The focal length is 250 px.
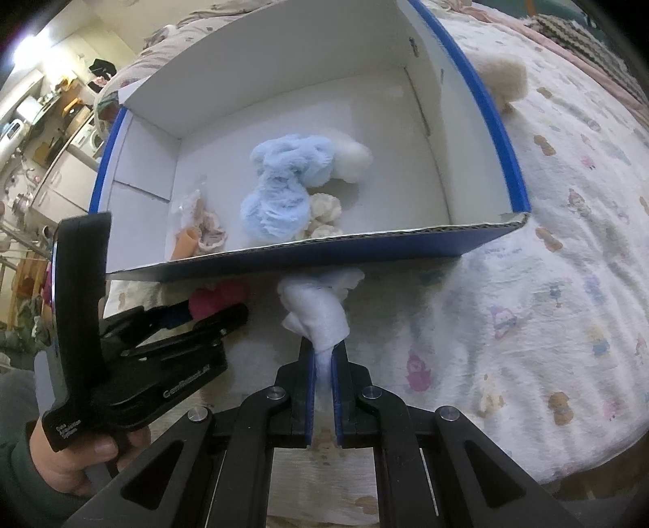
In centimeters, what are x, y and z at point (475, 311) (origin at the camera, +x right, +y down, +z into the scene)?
(10.7, 2.1, 15.0)

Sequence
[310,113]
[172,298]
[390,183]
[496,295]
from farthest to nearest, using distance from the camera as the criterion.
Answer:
1. [172,298]
2. [310,113]
3. [390,183]
4. [496,295]

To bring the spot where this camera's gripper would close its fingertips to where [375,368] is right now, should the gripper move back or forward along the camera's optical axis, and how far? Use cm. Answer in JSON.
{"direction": "forward", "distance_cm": 3.5}

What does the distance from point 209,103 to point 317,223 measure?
23.1 cm

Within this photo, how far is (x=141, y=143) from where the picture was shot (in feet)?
0.728

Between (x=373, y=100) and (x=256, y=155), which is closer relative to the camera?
(x=256, y=155)

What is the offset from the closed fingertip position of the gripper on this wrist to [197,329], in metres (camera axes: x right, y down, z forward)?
(-0.078, -0.007, 0.009)

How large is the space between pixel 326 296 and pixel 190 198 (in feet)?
0.772

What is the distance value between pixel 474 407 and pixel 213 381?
21.3 centimetres

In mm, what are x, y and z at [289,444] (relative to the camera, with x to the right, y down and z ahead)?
(-10, 51, 66)

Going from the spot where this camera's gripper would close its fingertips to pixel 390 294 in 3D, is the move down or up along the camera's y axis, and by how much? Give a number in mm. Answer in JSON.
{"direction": "up", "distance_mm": 27}

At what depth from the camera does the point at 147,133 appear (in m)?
0.227

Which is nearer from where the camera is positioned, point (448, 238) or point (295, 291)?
point (448, 238)

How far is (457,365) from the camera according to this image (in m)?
0.144

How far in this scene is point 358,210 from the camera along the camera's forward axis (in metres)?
0.200

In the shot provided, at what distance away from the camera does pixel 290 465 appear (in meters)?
0.153

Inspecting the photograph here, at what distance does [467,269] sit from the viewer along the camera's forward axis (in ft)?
0.535

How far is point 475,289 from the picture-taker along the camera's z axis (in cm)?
15.6

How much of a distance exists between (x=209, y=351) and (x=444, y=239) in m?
0.134

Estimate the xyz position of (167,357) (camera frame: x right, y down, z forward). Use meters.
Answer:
(-0.082, 0.040, 0.109)

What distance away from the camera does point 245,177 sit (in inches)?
9.45

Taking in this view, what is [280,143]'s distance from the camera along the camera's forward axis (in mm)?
149

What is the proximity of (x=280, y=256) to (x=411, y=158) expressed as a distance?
0.496 ft

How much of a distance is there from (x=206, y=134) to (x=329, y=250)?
11.59 inches

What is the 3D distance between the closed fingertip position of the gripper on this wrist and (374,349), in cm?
5.5

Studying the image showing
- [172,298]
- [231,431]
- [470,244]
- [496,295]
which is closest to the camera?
[231,431]

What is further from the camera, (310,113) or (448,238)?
(310,113)
